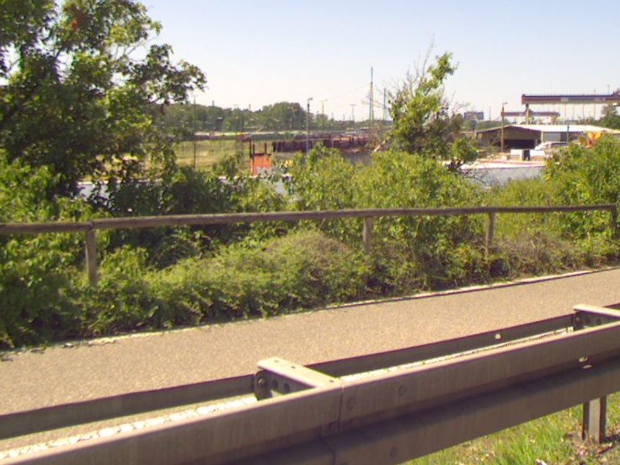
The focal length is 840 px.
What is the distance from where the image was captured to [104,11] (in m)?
8.92

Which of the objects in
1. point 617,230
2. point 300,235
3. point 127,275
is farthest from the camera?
point 617,230

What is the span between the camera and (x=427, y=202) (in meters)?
10.1

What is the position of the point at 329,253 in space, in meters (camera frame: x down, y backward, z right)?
(0.18, -8.19, 0.20)

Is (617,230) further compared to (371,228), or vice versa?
(617,230)

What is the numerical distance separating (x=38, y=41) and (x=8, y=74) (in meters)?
0.90

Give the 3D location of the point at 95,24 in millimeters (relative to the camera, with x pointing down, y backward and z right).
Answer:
(-2222, -9175, -2385)

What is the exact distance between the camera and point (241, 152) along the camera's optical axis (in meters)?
9.33

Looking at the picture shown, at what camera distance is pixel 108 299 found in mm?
6637

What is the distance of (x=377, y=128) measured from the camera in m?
19.1

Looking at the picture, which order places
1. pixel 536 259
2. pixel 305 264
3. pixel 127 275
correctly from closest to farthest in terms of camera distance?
pixel 127 275 < pixel 305 264 < pixel 536 259

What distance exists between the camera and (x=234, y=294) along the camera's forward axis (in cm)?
717

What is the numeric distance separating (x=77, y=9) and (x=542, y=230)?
20.8 feet

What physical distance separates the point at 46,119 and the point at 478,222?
17.8ft

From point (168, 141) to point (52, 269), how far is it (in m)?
4.06

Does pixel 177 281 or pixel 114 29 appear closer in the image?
pixel 177 281

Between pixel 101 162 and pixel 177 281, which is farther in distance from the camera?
pixel 101 162

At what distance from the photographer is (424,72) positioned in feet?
61.9

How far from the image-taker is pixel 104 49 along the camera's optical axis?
1003 cm

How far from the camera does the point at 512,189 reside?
15056mm

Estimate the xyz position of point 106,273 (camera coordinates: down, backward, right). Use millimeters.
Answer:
(309, -6683, -1612)

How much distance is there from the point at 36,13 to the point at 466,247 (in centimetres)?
555

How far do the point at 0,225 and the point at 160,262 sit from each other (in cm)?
232
